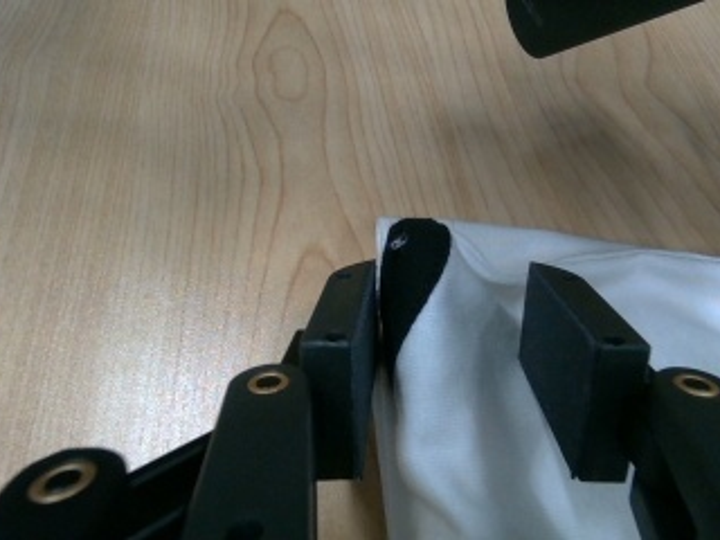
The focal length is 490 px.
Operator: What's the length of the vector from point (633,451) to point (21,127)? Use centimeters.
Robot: About 16.9 centimeters, straight-line.
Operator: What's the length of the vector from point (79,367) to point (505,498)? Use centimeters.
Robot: About 9.2 centimeters, straight-line.
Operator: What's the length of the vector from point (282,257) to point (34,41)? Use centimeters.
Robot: About 11.5 centimeters, straight-line.
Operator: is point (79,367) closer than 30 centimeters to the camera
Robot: yes
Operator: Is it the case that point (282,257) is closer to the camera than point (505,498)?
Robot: no
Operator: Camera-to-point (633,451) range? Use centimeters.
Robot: It's 6.4 centimeters away.
